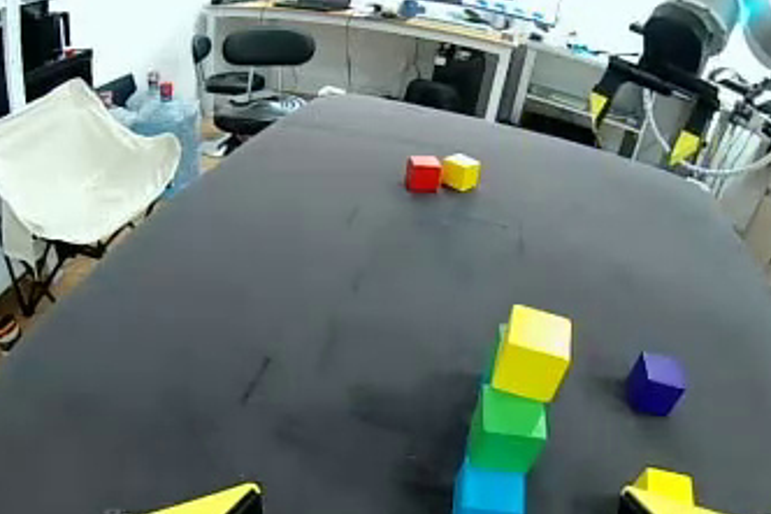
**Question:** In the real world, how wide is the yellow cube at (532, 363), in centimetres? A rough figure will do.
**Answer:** 3

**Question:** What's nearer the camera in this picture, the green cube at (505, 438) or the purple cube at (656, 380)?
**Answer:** green cube

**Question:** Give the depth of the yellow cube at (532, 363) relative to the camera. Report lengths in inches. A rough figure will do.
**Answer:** 9

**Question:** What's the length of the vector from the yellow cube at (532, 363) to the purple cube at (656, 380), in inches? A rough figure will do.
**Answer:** 5

